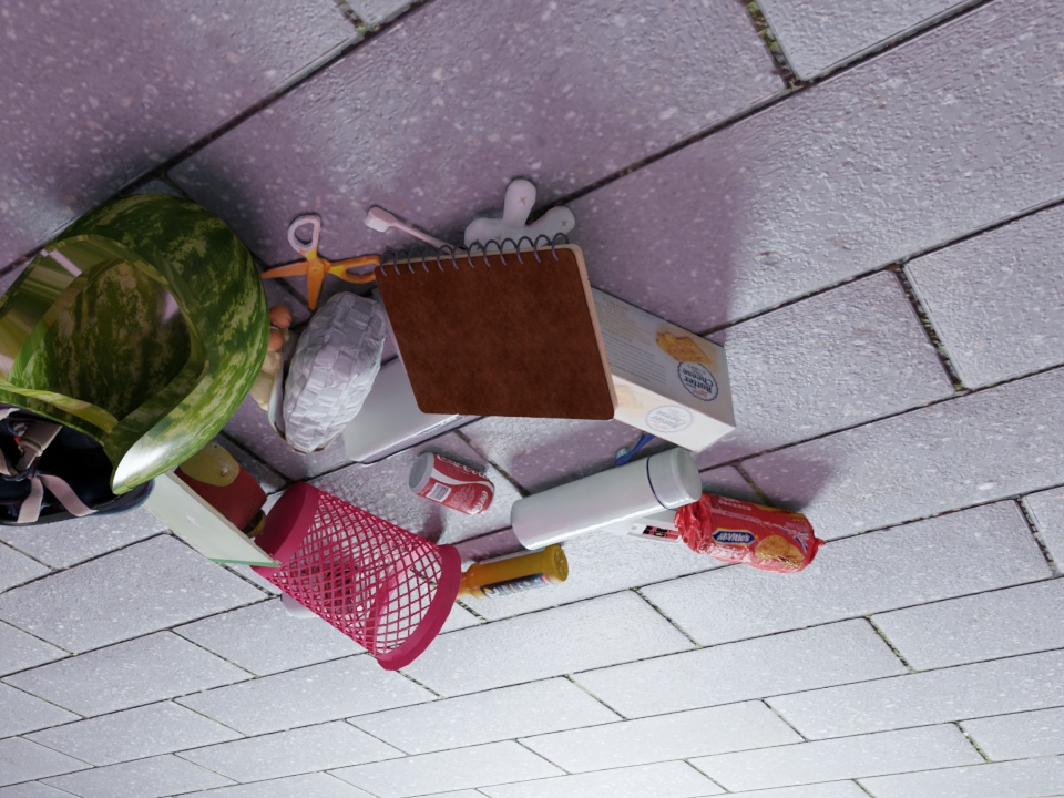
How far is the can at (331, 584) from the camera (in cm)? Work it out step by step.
Endpoints: (285, 610), (359, 574)
Physical span ≈ 12.0 cm
Apparent span = sqrt((359 - 285)^2 + (610 - 574)^2) = 82 px
Focal length ≈ 1020 px
Distance = focal length * physical span / apparent span = 1020 * 12.0 / 82 = 149.3 cm
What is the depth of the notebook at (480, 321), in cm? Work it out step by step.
Endpoints: (391, 328), (600, 328)
Physical span ≈ 18.9 cm
Apparent span = 600 - 391 = 209 px
Distance = focal length * physical span / apparent span = 1020 * 18.9 / 209 = 92.2 cm
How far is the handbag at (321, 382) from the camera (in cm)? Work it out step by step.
Endpoints: (384, 307), (271, 426)
Physical span ≈ 16.3 cm
Apparent span = sqrt((384 - 271)^2 + (426 - 307)^2) = 164 px
Distance = focal length * physical span / apparent span = 1020 * 16.3 / 164 = 101.4 cm
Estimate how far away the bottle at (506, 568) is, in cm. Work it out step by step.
Endpoints: (459, 585), (567, 562)
Physical span ≈ 15.2 cm
Apparent span = sqrt((567 - 459)^2 + (585 - 562)^2) = 110 px
Distance = focal length * physical span / apparent span = 1020 * 15.2 / 110 = 140.9 cm
